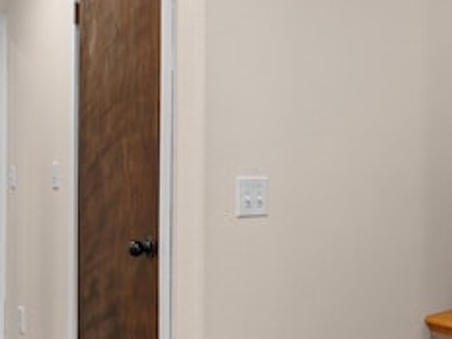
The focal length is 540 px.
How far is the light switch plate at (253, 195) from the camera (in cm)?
153.1
